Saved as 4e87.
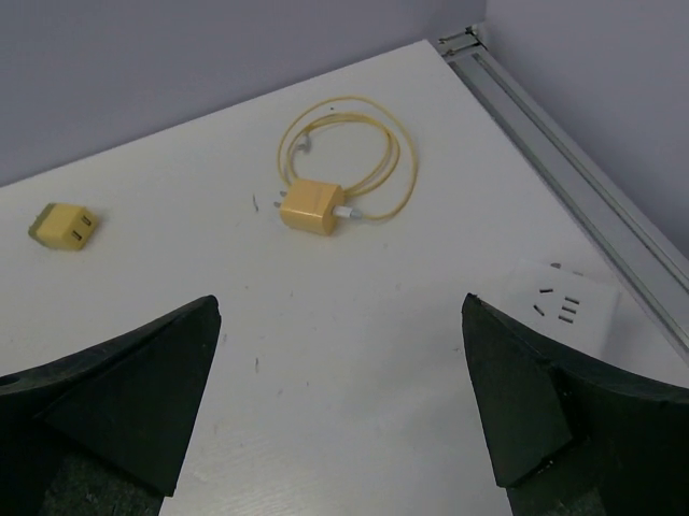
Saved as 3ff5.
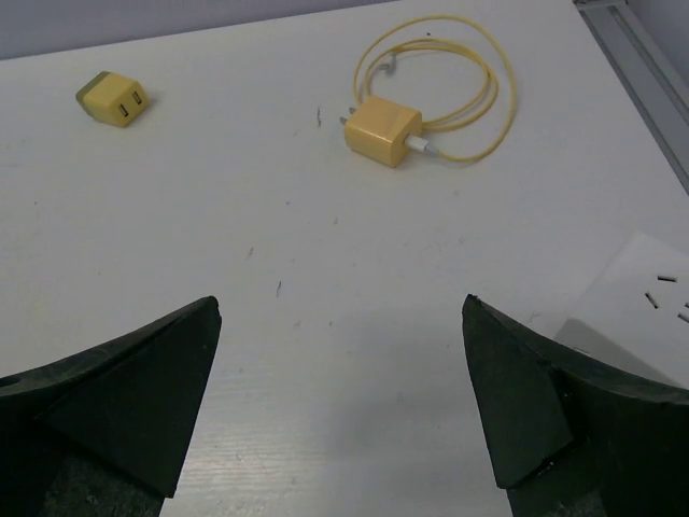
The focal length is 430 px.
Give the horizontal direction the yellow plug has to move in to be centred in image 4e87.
Right.
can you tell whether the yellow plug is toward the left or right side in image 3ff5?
Left.
